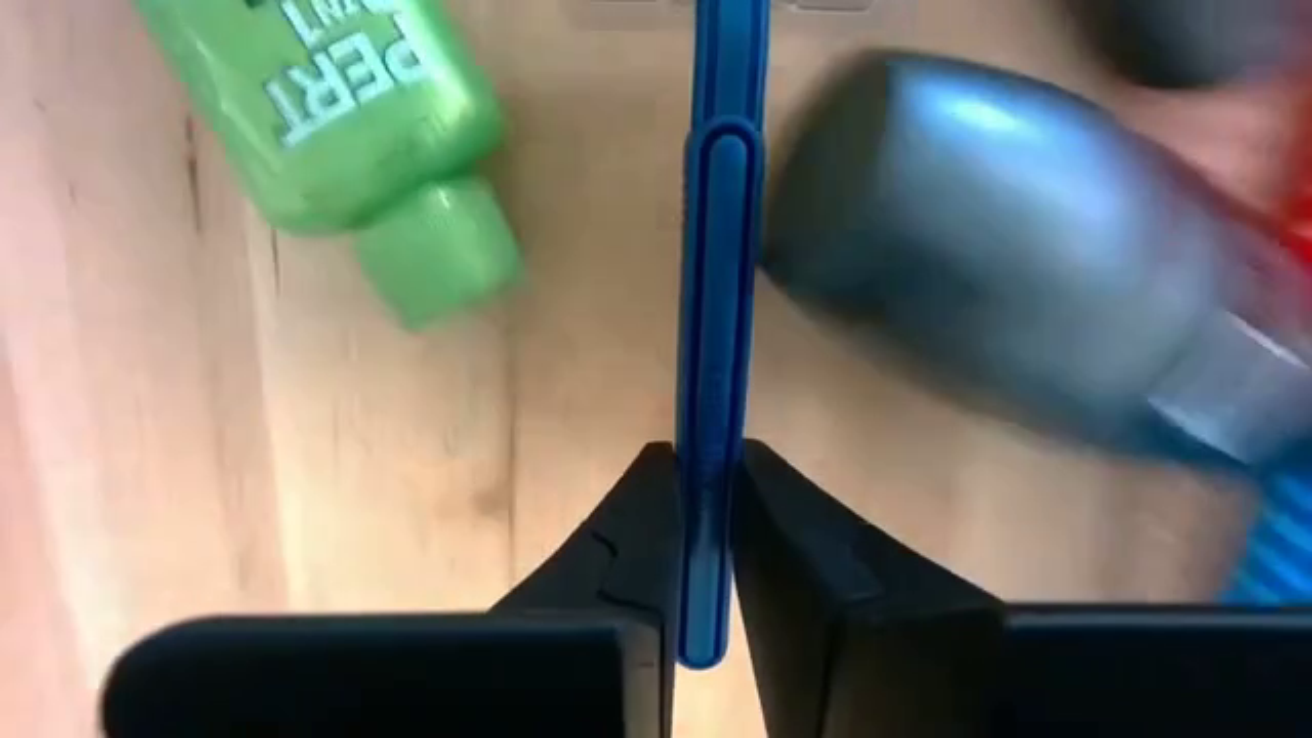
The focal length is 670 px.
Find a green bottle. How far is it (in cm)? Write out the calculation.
Position in the image: (343, 95)
Edge pixels: (246, 188), (471, 53)
Size in pixels = sqrt((471 - 246)^2 + (188 - 53)^2) = 262 px
Actual size: about 3.5 cm
Depth = focal length * actual size / size in pixels = 670 * 3.5 / 262 = 9.0 cm
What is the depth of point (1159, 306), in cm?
8.8
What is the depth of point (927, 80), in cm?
8.6
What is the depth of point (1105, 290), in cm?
8.6
